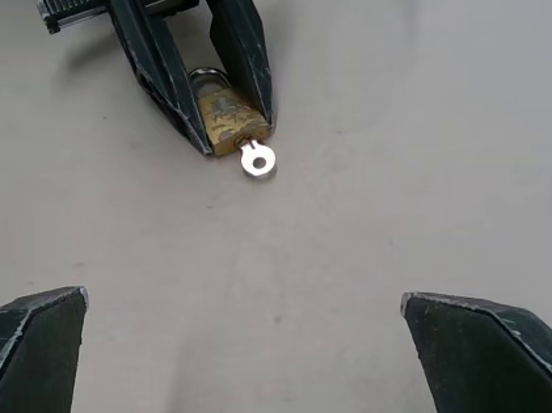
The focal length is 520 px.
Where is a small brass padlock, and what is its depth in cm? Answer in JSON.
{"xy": [236, 126], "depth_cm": 19.0}
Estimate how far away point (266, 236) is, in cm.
17.6
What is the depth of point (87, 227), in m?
0.183
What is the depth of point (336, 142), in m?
0.191
